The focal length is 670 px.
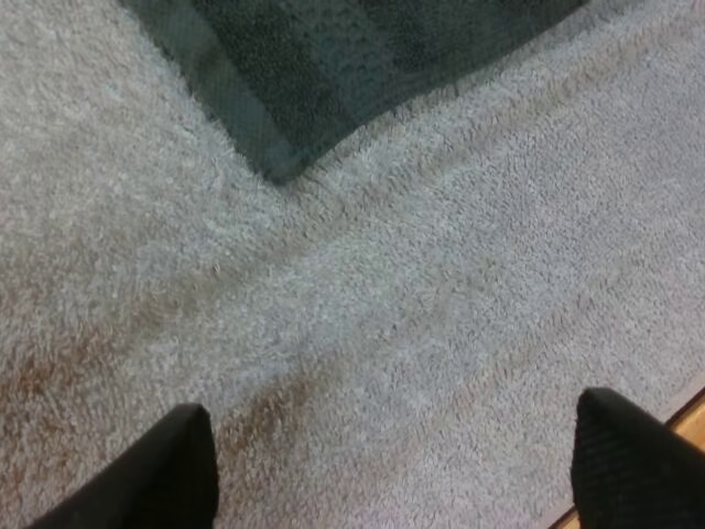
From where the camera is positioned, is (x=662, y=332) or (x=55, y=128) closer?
(x=55, y=128)

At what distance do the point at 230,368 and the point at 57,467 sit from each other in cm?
6.0

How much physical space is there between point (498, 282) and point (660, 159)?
0.307 ft

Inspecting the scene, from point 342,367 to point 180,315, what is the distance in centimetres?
5.9

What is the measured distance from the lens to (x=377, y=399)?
0.793ft

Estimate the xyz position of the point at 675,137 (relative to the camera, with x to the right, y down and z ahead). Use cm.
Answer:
(13.2, -5.9, 28.9)

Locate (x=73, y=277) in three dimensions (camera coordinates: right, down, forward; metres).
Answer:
(-0.093, 0.000, 0.214)

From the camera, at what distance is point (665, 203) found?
28.6 cm

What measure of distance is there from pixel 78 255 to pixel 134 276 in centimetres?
1.8

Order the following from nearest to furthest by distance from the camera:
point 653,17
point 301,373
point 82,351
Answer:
point 82,351 → point 301,373 → point 653,17

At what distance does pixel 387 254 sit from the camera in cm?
24.6

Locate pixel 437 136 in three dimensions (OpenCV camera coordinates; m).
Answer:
(0.027, -0.053, 0.255)

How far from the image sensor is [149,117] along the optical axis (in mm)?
224

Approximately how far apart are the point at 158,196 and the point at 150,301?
35mm

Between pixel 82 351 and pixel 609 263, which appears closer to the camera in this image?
pixel 82 351

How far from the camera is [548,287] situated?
266mm

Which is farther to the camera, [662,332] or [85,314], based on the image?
[662,332]

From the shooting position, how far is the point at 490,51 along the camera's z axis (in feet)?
0.865

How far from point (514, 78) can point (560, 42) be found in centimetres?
2.7

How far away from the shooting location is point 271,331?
0.232 metres

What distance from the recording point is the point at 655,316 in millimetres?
281

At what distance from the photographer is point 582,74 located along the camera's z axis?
276mm

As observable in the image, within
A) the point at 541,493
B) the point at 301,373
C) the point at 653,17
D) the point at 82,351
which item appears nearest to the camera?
the point at 82,351
